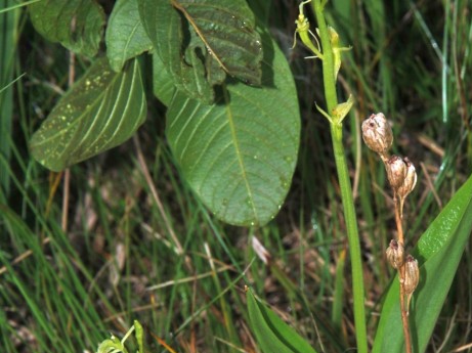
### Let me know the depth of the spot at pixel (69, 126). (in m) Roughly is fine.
0.44 meters

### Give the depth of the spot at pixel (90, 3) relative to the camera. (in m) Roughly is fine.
0.41 meters

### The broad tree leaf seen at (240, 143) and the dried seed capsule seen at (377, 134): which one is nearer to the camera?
the dried seed capsule

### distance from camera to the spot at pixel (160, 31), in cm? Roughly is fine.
39 centimeters

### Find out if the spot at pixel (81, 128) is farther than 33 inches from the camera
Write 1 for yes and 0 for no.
0

